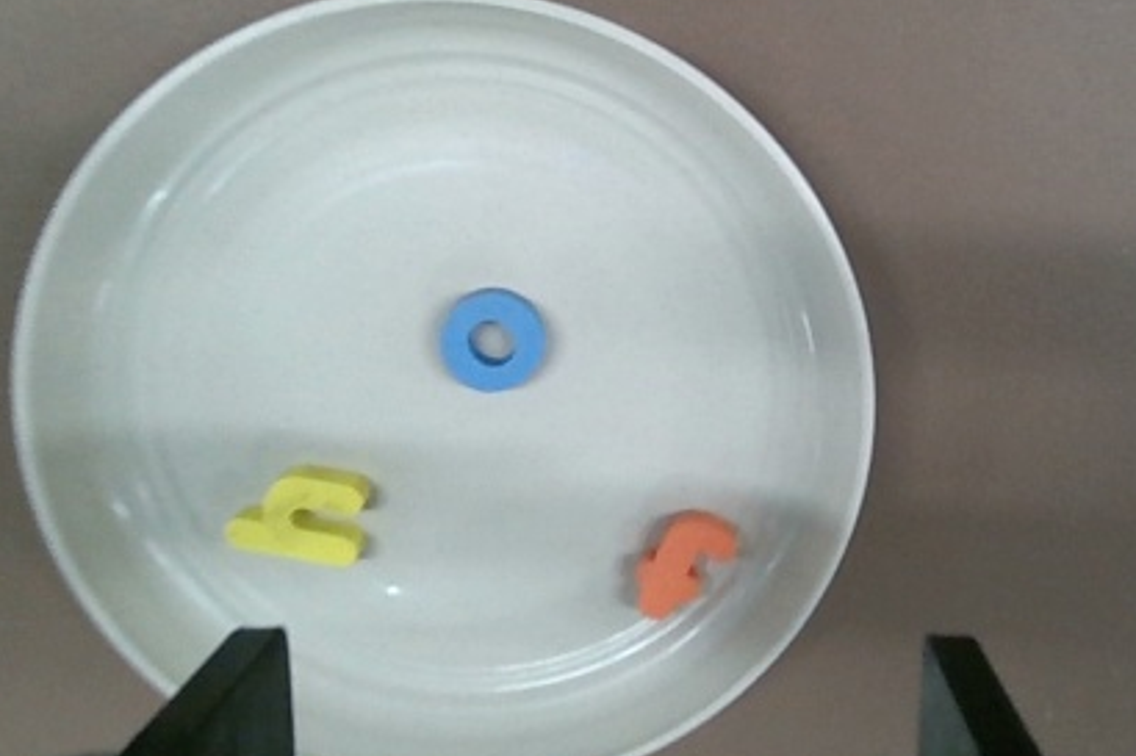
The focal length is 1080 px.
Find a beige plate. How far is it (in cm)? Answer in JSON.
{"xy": [126, 153], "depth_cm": 23.6}
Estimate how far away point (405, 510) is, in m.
0.276
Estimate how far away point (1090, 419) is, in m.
0.283
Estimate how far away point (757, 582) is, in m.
0.272
